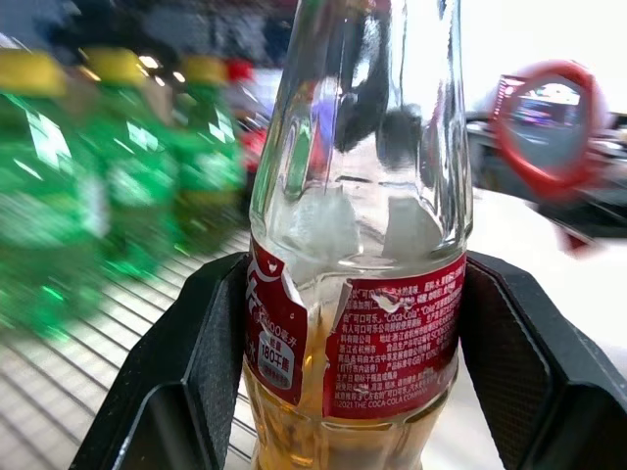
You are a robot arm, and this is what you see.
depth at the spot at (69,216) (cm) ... 21
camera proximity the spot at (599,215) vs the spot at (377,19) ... spot at (377,19)
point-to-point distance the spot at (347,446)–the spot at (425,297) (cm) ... 4
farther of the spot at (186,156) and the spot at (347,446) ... spot at (186,156)
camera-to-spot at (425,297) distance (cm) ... 7
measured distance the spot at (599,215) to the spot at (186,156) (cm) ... 26
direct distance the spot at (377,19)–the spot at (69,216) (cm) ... 20
